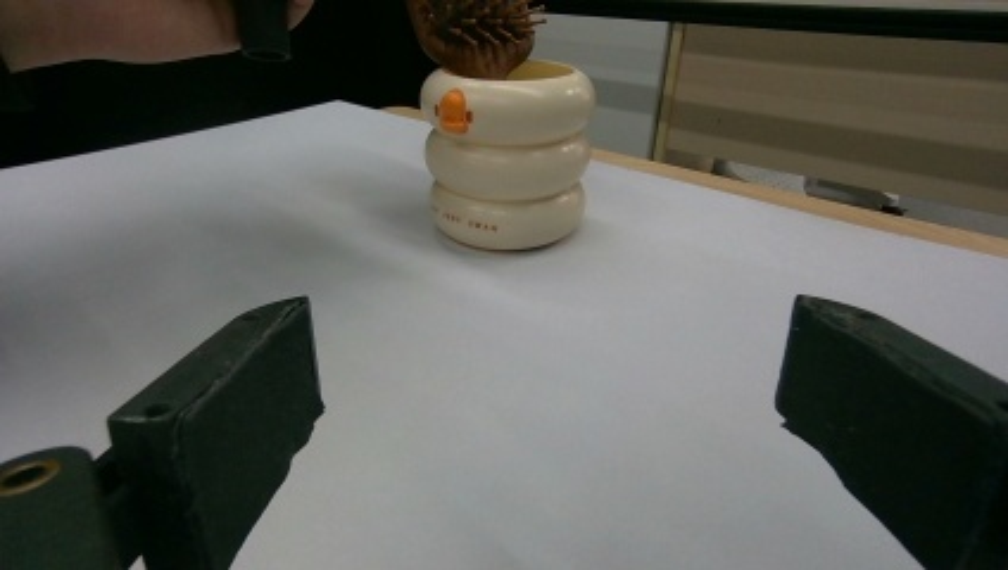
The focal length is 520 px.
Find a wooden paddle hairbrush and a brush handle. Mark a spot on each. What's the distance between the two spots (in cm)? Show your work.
Wooden paddle hairbrush: at (474, 32), depth ≈ 29.6 cm
Brush handle: at (272, 32), depth ≈ 28.0 cm
Difference across the image ≈ 11.0 cm
Depth difference = 29.6 − 28.0 = 1.6 cm
Total distance = √(difference across the image² + depth difference²) = √(11.0² + 1.6²) = 11.1 cm
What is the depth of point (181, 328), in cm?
25.0
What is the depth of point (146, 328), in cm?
25.0
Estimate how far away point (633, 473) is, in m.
0.182
